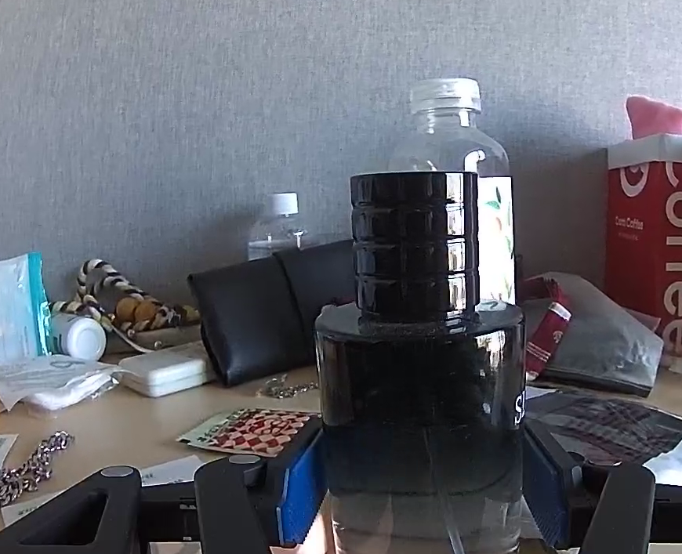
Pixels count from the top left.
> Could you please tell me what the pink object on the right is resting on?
The pink object is on top of the red and white box.
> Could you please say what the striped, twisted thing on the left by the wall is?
A braided rope-like item
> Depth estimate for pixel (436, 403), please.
It's about 117 mm away.
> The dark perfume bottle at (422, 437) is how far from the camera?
It's about 118 mm away.
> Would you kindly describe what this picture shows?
A gripper is around a dark perfume bottle in front of a cluttered table with a black pouch, plastic bottles, bags, chains and a red box, against a grey wall.
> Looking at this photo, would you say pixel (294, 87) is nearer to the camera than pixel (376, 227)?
No.
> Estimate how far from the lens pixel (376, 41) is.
Approximately 458 mm.
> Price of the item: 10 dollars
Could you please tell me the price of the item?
10 dollars
